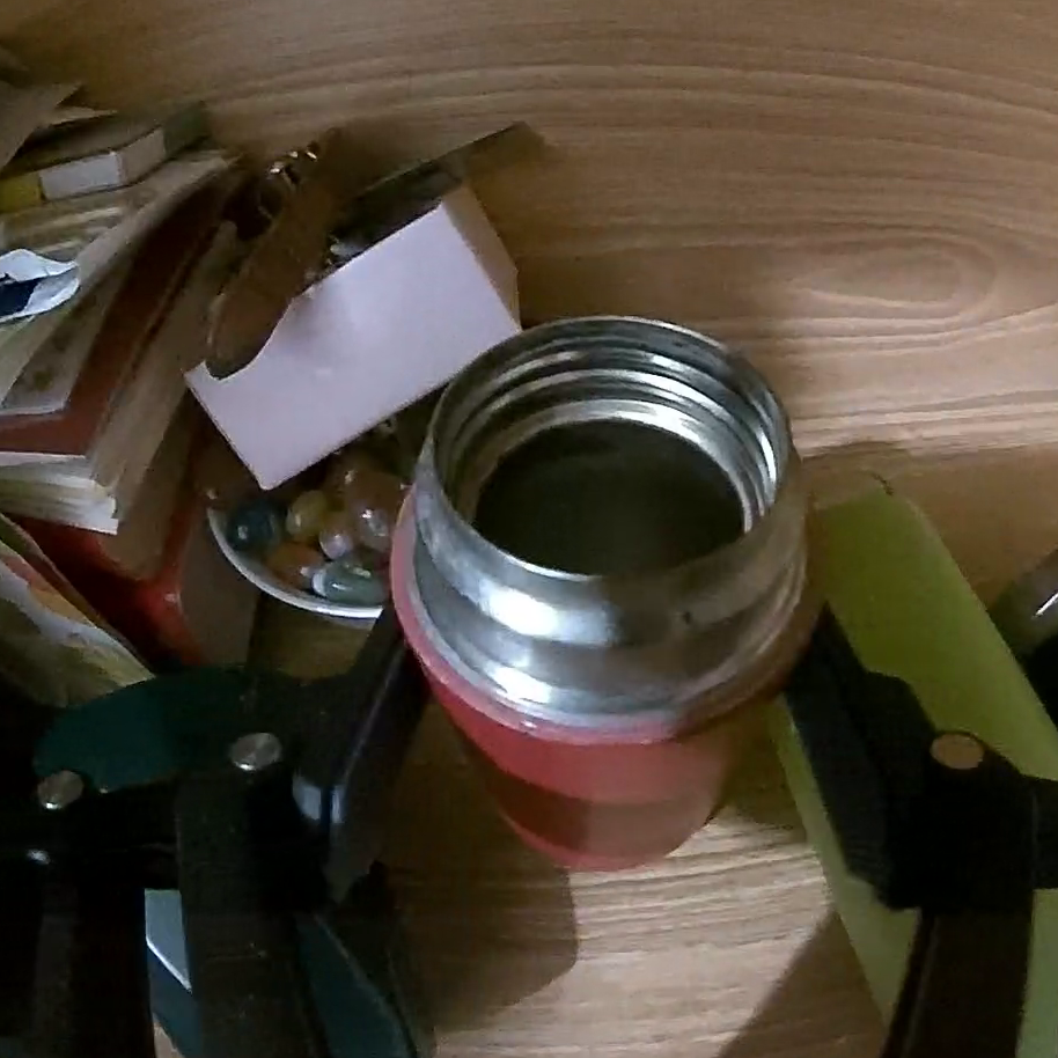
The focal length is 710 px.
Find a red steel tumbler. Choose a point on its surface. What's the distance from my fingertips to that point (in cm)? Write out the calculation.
Where the fingertips would meet: pixel (607, 620), depth ≈ 13.1 cm
Red steel tumbler: pixel (604, 605), depth ≈ 7.6 cm
Ahead = object depth - fingertip depth = 7.6 - 13.1 = -5.5 cm
Right of the fingertips ≈ 0.0 cm
Down from the fingertips ≈ -1.6 cm
Straight-line distance = sqrt(ahead^2 + right^2 + down^2) = sqrt((-5.5)^2 + 0.0^2 + (-1.6)^2) = 5.7 cm
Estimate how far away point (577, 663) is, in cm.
7.9
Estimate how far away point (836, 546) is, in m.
0.159
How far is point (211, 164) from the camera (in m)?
0.142
